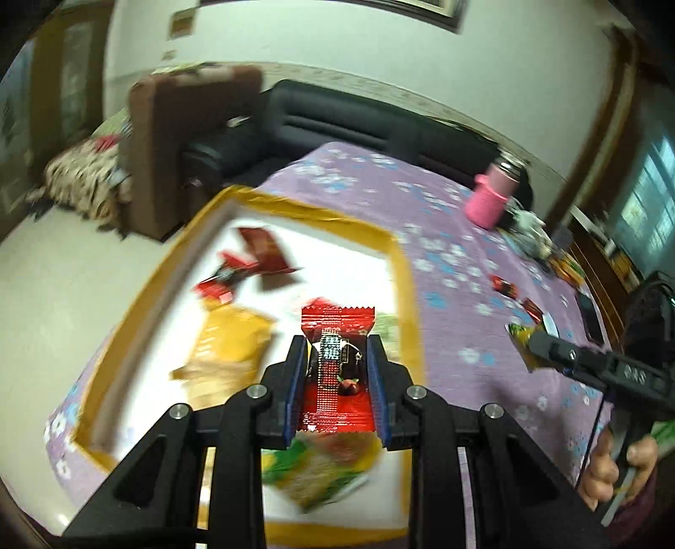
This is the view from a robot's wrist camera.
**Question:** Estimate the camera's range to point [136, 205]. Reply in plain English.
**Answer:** It's roughly 103.1 centimeters from the lens.

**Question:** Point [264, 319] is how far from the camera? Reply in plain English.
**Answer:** Estimated at 20.3 centimeters.

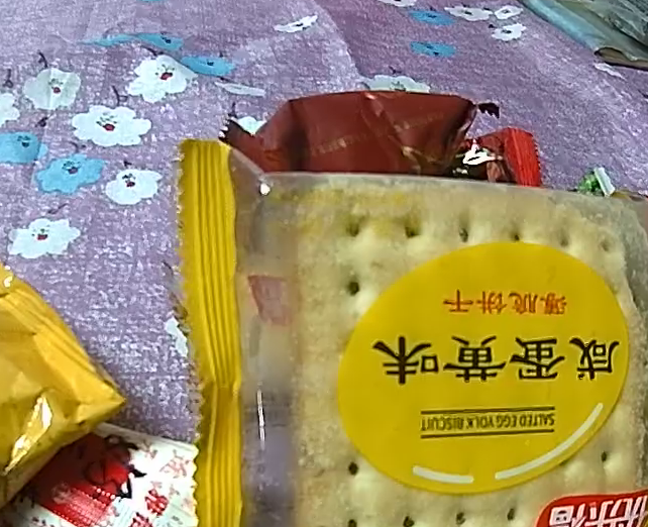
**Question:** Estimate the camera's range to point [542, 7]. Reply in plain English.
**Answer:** It's roughly 33.1 centimeters from the lens.

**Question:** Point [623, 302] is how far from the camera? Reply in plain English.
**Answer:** Estimated at 10.7 centimeters.

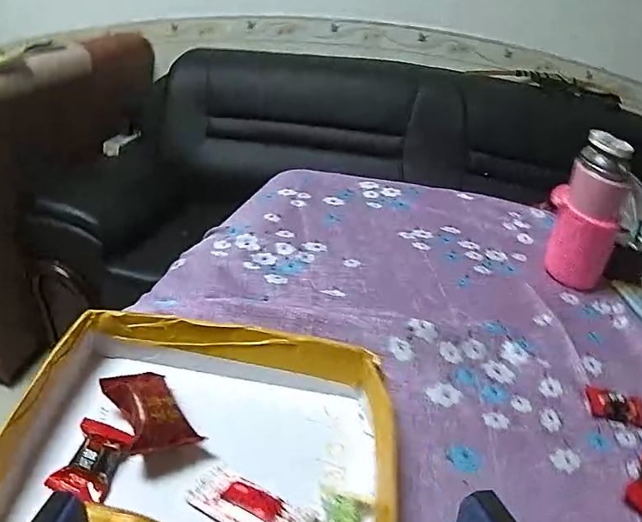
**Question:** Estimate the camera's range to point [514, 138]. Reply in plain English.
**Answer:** It's roughly 142.8 centimeters from the lens.

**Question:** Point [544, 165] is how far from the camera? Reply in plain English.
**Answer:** Estimated at 143.1 centimeters.

